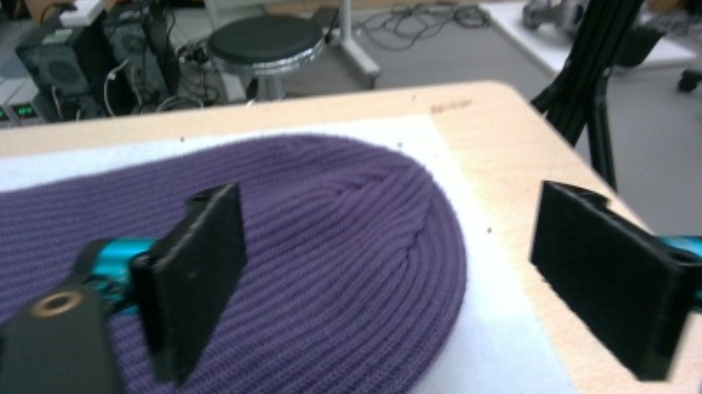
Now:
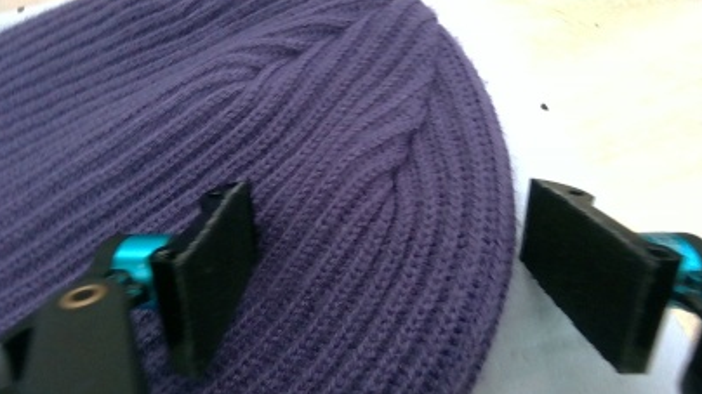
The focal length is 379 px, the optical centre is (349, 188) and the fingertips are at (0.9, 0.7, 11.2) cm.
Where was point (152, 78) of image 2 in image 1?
[277, 189]
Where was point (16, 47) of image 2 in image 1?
[200, 163]
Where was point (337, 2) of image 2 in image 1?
[381, 164]
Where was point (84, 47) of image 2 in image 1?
[239, 168]
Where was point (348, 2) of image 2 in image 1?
[387, 164]
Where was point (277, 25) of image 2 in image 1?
[348, 170]
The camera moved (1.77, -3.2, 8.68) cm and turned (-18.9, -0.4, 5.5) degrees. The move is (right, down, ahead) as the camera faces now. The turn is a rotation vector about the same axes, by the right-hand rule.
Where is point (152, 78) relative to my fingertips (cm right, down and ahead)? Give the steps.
Same point in image 1: (277, 189)
Lens distortion: small
Corrected for the turn = (277, 189) rotated by (18.9, 0.4, -5.5) degrees = (270, 67)
Parallax in x = 270 - 152 = 118 px
Pixels from centre = 270 - 349 = -79 px
Depth = (focal length · move right - pixels from centre · move ahead) / parallax = (379 · 1.77 - (-79) · 8.68) / 118 = (670.83 - (-685.72)) / 118 = 1356.55 / 118 = 11.5 cm
Right of the camera = (x - centre x) · depth / focal length = (152 - 349) · 11.5 / 379 = -6.0 cm
Down from the camera = (y - centre y) · depth / focal length = (78 - 188) · 11.5 / 379 = -3.3 cm
From the fingertips = (right, down, depth) - fingertips = (-6.0, -3.3, 11.5) - (0.9, 0.7, 11.2) = (-6.9, -4.0, 0.3) cm
Would closing now pinch that exact spot? no
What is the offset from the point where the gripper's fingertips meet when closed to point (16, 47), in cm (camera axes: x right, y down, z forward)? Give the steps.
Same point in image 1: (200, 163)
Lens distortion: small
Corrected for the turn = (200, 163) rotated by (18.9, 0.4, -5.5) degrees = (184, 46)
Parallax in x = 184 - 16 = 168 px
Pixels from centre = 184 - 349 = -165 px
Depth = (focal length · move right - pixels from centre · move ahead) / parallax = (379 · 1.77 - (-165) · 8.68) / 168 = (670.83 - (-1432.2)) / 168 = 2103.03 / 168 = 12.5 cm
Right of the camera = (x - centre x) · depth / focal length = (16 - 349) · 12.5 / 379 = -11.0 cm
Down from the camera = (y - centre y) · depth / focal length = (47 - 188) · 12.5 / 379 = -4.7 cm
From the fingertips = (right, down, depth) - fingertips = (-11.0, -4.7, 12.5) - (0.9, 0.7, 11.2) = (-11.9, -5.4, 1.3) cm
Would closing now pinch that exact spot? no
